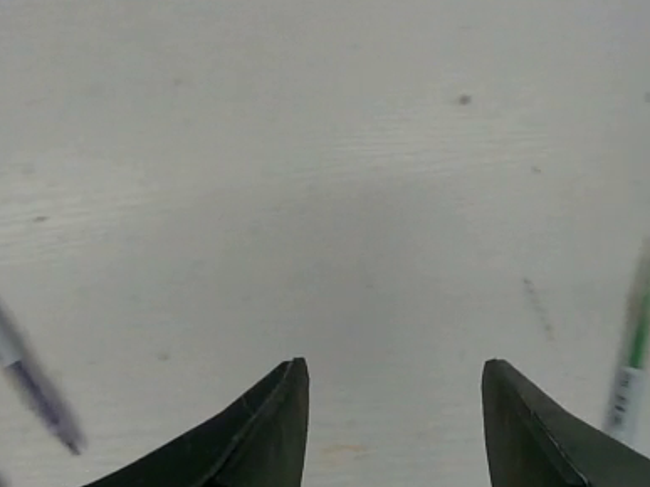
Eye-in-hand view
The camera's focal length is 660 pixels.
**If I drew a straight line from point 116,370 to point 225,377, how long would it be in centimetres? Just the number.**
4.5

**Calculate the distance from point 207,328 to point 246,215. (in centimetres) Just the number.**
4.9

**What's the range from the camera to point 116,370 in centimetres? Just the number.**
28.0

